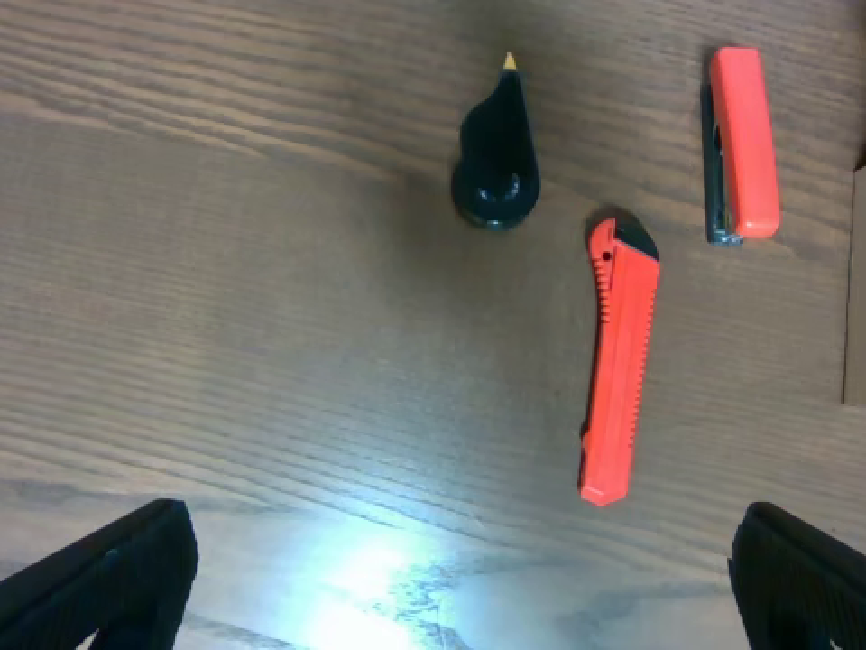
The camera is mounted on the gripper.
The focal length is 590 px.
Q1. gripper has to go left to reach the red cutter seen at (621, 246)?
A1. No.

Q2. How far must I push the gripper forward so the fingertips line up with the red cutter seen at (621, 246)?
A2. About 22.3 centimeters.

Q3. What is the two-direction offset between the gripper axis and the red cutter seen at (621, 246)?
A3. Right by 8.5 centimeters, then down by 2.5 centimeters.

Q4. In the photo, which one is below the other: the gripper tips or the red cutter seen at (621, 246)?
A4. The gripper tips.

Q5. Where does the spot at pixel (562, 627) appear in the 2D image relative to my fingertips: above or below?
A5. Below.

